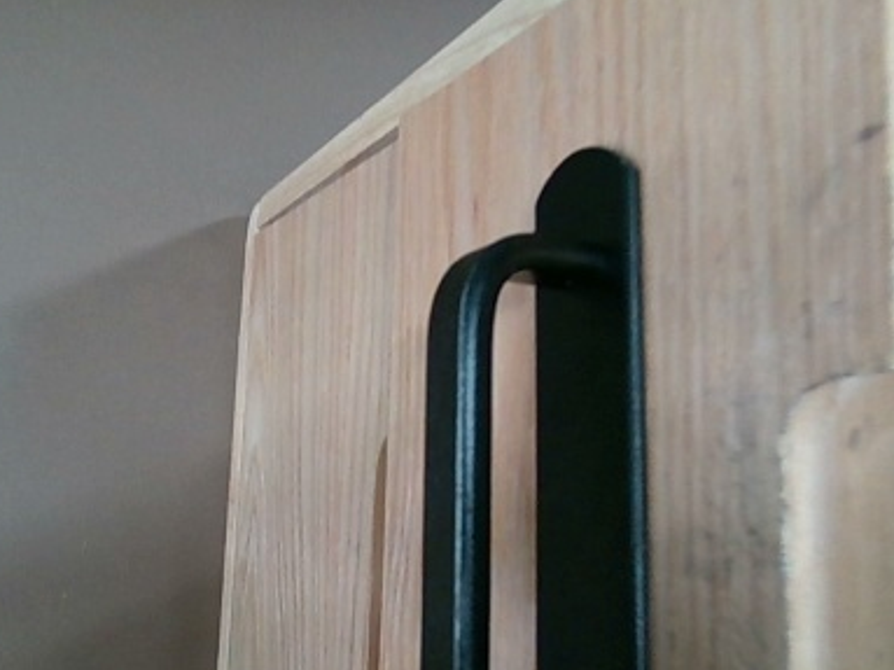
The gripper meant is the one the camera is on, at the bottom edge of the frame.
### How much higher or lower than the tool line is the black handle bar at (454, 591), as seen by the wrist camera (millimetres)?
up by 14 mm

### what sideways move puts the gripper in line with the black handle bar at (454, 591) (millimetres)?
right by 31 mm

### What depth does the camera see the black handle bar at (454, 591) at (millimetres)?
157 mm

